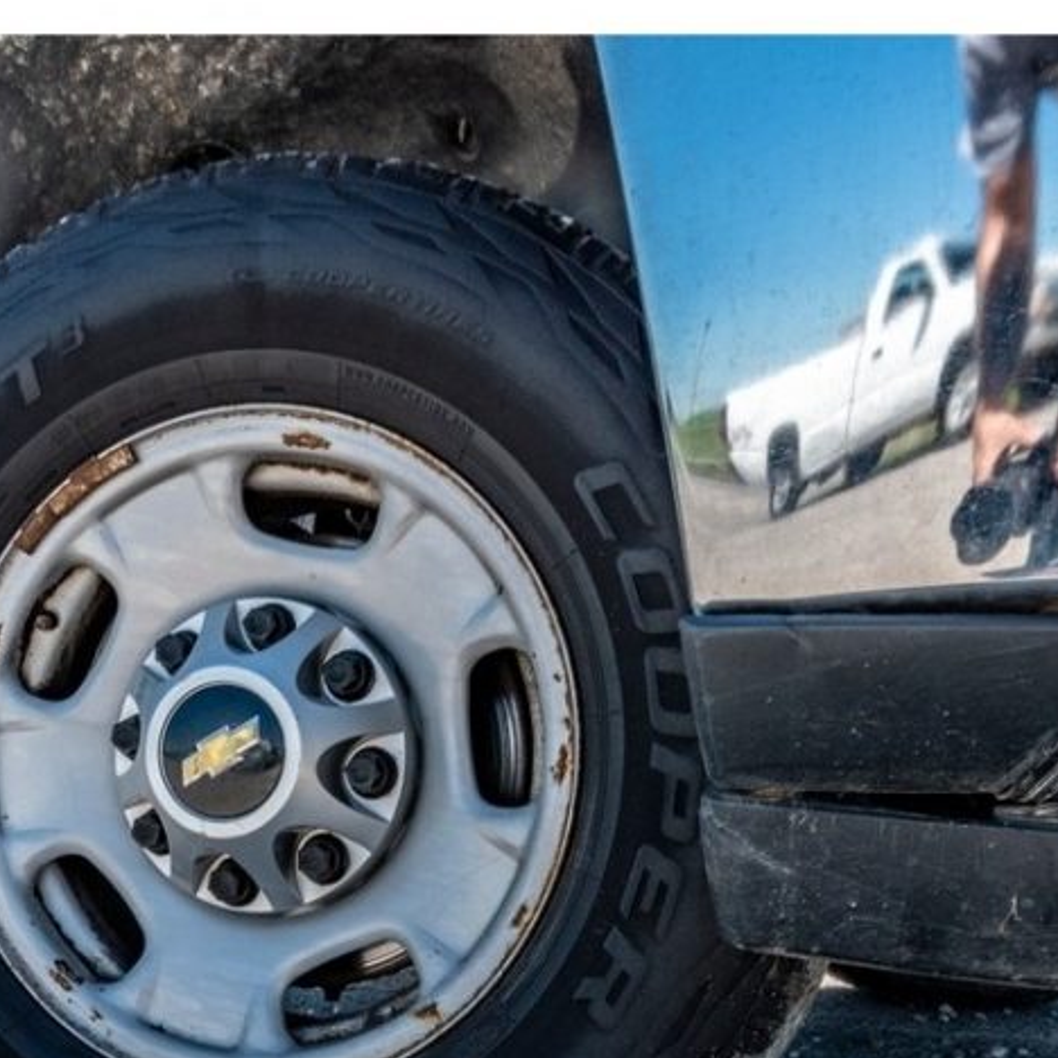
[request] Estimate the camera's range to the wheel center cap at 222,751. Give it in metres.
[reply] 1.074 metres
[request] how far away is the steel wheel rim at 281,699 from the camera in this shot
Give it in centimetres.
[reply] 106.7 centimetres
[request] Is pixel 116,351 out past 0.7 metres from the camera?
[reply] Yes
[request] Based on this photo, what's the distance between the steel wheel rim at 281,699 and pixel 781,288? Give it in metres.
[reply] 0.393 metres
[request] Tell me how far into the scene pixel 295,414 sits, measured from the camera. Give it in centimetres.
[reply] 107.7 centimetres
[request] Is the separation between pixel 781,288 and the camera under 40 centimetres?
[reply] No
